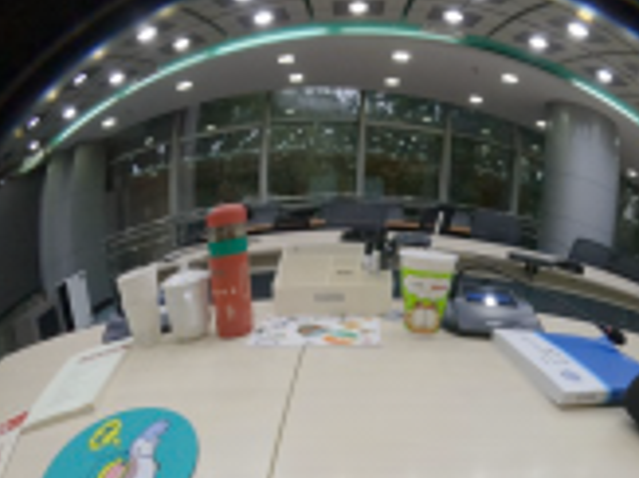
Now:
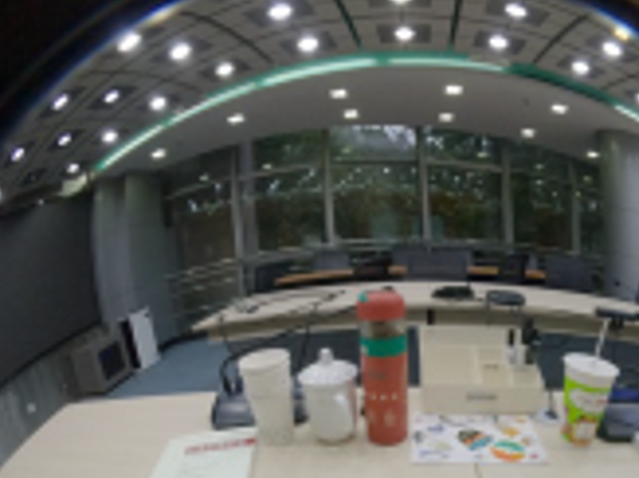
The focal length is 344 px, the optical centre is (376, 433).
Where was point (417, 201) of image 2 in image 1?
[355, 161]
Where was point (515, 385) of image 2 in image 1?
[362, 285]
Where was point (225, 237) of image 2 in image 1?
[162, 197]
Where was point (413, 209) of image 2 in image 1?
[353, 169]
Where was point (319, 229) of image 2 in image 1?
[255, 186]
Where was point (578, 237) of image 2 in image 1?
[517, 199]
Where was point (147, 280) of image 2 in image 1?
[85, 243]
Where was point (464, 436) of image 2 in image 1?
[303, 329]
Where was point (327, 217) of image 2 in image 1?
[261, 174]
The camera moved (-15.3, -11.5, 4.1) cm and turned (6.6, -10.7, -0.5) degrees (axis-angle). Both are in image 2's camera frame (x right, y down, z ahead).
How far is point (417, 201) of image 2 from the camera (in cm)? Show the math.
Same point in image 1: (355, 161)
Lens distortion: too large to triangulate
Estimated depth ≈ 407.5 cm
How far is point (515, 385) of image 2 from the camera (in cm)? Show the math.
Same point in image 1: (362, 285)
Lens distortion: too large to triangulate
Estimated depth ≈ 56.8 cm
